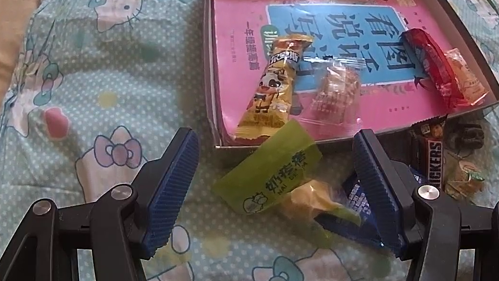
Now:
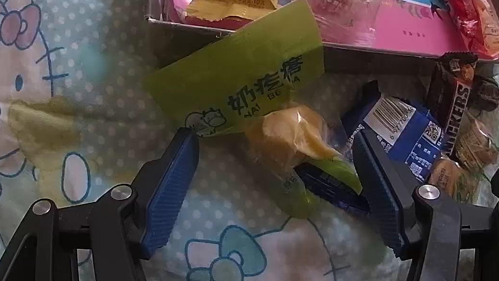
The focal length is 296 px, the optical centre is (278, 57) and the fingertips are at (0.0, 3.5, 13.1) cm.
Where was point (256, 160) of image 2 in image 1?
[291, 217]
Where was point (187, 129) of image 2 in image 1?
[246, 209]
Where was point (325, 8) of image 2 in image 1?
[321, 115]
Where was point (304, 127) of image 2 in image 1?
[316, 194]
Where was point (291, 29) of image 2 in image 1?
[297, 139]
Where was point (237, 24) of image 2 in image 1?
[266, 140]
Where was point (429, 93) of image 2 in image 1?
[410, 152]
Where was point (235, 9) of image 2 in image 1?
[264, 130]
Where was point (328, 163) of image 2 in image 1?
[337, 211]
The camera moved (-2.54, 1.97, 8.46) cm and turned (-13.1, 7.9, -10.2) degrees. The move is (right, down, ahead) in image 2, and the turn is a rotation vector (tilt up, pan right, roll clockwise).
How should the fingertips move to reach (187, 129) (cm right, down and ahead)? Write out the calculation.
Match in image 1: (246, 209)
Lens distortion: too large to triangulate
Depth ≈ 11.1 cm
Right of the camera ≈ -3.6 cm
Down from the camera ≈ 2.8 cm
Offset = (right, down, depth) − fingertips = (-3.6, 2.8, 11.1) − (0.0, 3.5, 13.1) = (-3.6, -0.7, -2.0) cm
Between the fingers? maybe
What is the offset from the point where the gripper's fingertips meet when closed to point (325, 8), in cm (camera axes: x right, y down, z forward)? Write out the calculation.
Match in image 1: (321, 115)
Lens distortion: small
With the camera's turn undone = (321, 115) rotated by (13.1, -7.9, 10.2) degrees = (275, 50)
Shift in x = 275 − 325 = -50 px
Pixels from centre = 275 − 278 = -3 px
Depth = (focal length × move right − pixels from centre × move ahead) ÷ shift = (296 × (-2.54) − (-3) × 8.46) ÷ (-50) = (-751.84 − (-25.38)) ÷ (-50) = -726.46 ÷ (-50) = 14.5 cm
Right of the camera = (x − centre x) × depth ÷ focal length = (325 − 278) × 14.5 ÷ 296 = 2.3 cm
Down from the camera = (y − centre y) × depth ÷ focal length = (8 − 57) × 14.5 ÷ 296 = -2.4 cm
Offset = (right, down, depth) − fingertips = (2.3, -2.4, 14.5) − (0.0, 3.5, 13.1) = (2.3, -5.9, 1.4) cm
Between the fingers? no
